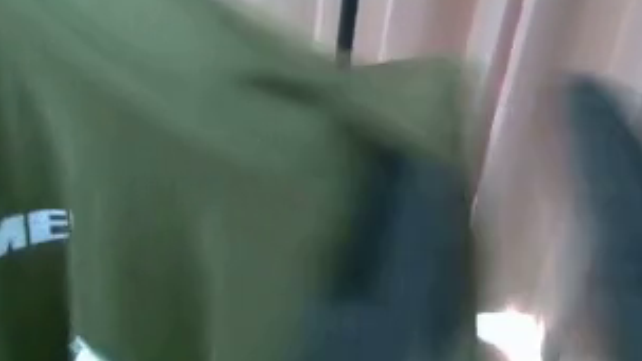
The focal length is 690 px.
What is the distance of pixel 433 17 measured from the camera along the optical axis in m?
0.93

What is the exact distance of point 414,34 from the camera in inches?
38.68

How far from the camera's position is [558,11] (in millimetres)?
788

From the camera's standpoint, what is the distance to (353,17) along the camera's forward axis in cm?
109.4

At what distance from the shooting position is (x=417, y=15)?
3.143 feet

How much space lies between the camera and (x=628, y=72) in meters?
0.77

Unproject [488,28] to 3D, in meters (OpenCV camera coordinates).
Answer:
(0.225, -0.204, 0.892)

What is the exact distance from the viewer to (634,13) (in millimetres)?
732

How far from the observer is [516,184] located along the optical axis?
0.97 metres

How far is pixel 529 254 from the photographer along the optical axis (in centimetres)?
101.5
